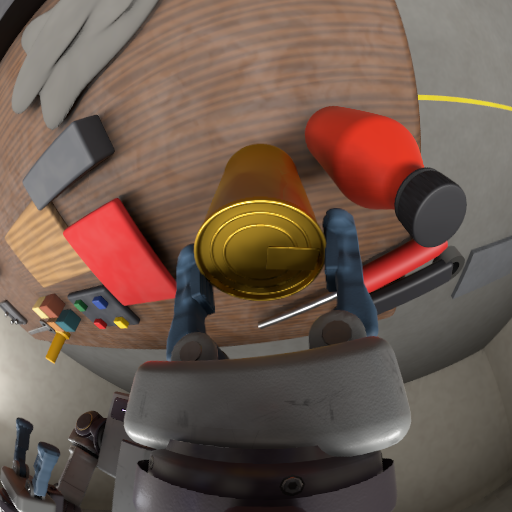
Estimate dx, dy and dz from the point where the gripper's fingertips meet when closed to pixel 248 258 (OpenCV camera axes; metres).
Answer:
(-0.008, 0.009, -0.018)

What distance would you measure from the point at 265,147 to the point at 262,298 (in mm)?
106

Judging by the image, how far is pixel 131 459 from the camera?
0.211 meters

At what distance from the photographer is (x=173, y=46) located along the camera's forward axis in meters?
0.143

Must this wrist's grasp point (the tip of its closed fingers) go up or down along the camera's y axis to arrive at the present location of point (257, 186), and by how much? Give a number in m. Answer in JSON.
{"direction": "up", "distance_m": 0.022}

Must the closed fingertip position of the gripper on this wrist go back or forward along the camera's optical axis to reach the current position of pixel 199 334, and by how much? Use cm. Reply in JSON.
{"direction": "back", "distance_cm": 4.6}

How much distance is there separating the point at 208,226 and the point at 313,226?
45 mm

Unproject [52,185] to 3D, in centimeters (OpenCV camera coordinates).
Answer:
(-26.3, -9.1, 18.9)

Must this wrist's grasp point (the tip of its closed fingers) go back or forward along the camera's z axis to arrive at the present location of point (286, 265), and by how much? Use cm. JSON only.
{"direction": "back", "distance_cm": 1.8}

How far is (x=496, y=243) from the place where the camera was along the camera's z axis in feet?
4.148

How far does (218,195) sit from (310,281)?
0.063 meters

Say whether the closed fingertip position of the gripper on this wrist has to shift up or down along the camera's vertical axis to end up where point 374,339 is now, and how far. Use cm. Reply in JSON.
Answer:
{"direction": "down", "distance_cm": 2.7}

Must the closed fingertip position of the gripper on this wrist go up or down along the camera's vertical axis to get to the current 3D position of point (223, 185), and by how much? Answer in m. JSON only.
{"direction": "up", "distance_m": 0.029}

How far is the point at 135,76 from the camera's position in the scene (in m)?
0.160

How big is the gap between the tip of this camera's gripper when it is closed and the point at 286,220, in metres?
0.034

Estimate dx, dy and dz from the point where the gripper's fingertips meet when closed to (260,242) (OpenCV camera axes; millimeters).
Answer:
(-2, 2, -24)

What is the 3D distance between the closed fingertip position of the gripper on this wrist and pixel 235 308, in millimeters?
311

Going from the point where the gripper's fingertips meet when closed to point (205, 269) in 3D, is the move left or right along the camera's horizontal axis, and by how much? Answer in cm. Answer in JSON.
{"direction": "left", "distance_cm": 3.0}

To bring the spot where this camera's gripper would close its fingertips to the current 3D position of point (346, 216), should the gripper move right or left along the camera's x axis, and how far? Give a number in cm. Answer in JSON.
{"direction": "right", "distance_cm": 3.9}

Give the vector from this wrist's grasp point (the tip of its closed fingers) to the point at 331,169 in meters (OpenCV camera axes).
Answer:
(0.046, -0.050, 0.012)
